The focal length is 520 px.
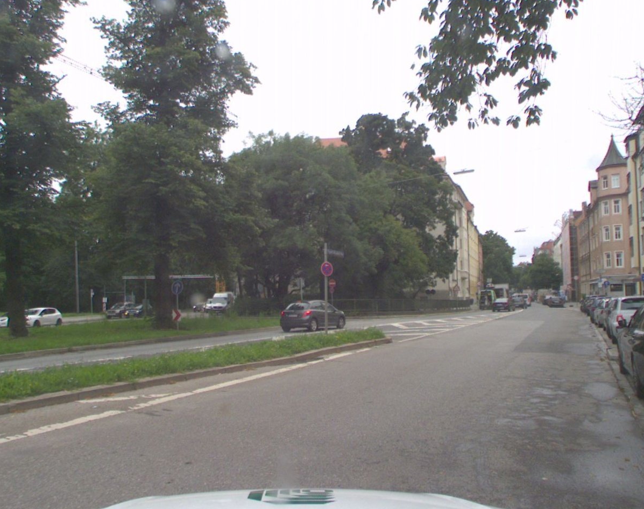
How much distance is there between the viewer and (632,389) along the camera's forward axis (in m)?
8.65

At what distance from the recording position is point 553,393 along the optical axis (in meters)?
8.27

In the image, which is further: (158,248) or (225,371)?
(158,248)

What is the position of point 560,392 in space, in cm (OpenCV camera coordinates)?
(376, 219, 851)

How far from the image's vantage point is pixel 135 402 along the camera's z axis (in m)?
7.26

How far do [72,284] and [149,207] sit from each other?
5923 centimetres

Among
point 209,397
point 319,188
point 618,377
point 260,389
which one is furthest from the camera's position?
point 319,188

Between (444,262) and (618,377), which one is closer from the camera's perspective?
(618,377)

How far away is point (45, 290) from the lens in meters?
75.2

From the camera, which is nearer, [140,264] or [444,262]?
[140,264]

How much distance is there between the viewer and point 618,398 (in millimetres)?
7903

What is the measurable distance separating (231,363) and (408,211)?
154 feet

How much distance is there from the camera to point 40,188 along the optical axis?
21744 millimetres

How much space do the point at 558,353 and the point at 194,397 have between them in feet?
34.8

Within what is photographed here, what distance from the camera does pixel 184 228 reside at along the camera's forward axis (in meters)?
22.8

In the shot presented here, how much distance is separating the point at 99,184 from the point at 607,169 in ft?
215

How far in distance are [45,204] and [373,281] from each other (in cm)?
3390

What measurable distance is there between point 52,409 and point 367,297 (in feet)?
140

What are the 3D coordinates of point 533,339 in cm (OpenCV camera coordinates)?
(755, 310, 1942)

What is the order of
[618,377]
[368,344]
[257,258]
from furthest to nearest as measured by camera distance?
[257,258] > [368,344] > [618,377]

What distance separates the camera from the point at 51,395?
7182 mm

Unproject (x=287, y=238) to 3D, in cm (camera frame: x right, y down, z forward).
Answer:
(-264, -105, 3726)

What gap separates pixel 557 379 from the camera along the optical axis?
32.4 ft
